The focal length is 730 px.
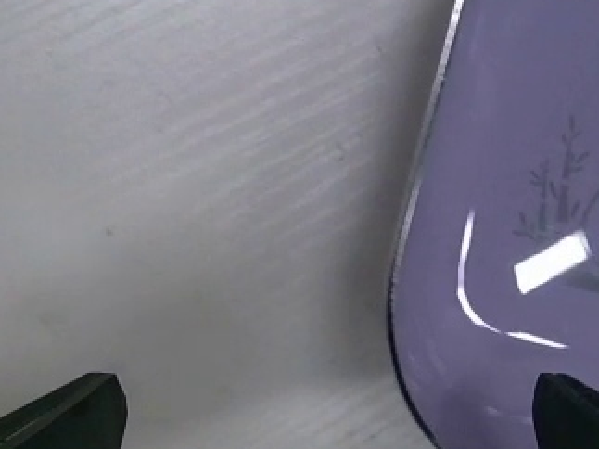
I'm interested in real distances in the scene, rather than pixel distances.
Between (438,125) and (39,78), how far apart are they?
0.276 ft

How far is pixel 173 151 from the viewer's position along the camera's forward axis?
0.160 metres

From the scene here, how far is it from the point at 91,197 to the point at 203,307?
3.4 cm

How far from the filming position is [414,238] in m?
0.165

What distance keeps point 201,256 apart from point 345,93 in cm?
4.8

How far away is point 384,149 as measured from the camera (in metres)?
0.168

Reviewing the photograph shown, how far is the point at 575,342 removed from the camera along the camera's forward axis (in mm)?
182

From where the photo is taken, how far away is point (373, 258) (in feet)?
0.563

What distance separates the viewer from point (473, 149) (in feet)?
0.549

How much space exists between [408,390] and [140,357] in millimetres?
61

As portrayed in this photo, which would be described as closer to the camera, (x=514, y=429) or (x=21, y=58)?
(x=21, y=58)

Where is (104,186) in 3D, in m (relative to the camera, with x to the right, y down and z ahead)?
(-0.041, -0.008, 0.159)

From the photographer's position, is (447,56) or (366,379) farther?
(366,379)

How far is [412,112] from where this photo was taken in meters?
0.168

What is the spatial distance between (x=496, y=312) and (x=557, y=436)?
0.170 ft

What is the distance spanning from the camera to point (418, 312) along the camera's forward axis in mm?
168

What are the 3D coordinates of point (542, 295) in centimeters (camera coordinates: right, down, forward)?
(6.1, 1.8, 17.8)

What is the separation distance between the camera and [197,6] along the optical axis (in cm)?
15.7

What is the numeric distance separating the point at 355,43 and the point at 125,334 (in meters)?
0.082

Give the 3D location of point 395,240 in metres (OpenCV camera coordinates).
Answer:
(0.022, 0.004, 0.166)

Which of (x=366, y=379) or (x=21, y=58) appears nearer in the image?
(x=21, y=58)
